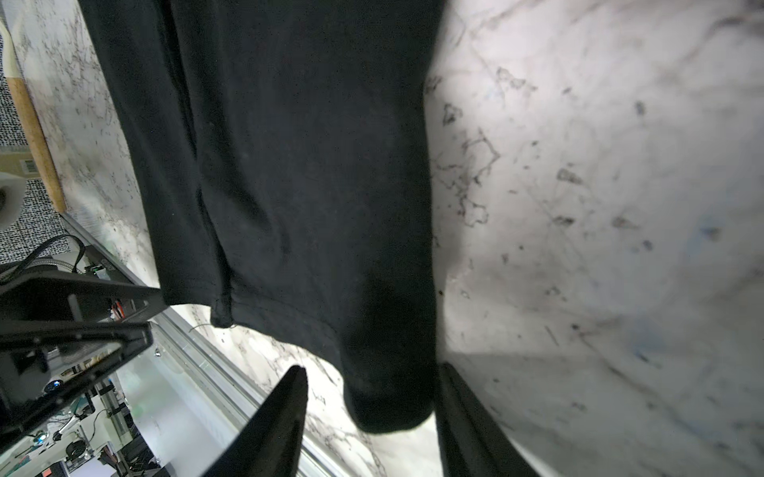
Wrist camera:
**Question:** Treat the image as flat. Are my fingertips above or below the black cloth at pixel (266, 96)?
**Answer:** The fingertips appear below the black cloth at pixel (266, 96) in the image.

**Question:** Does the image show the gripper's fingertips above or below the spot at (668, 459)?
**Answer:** The gripper's fingertips appear above the spot at (668, 459) in the image.

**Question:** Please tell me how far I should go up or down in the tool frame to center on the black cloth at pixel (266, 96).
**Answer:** You'd move 86 millimetres up.

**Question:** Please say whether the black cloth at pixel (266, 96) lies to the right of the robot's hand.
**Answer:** No

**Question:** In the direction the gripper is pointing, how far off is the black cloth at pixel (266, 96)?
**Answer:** 38 millimetres or so.

